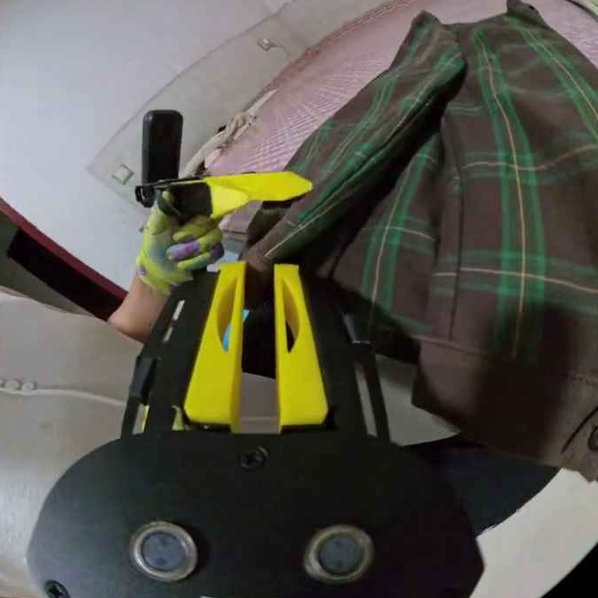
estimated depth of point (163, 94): 100.6 cm
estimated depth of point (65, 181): 86.1 cm
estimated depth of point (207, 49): 102.4 cm
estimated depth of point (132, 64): 80.7 cm
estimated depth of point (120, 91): 84.6 cm
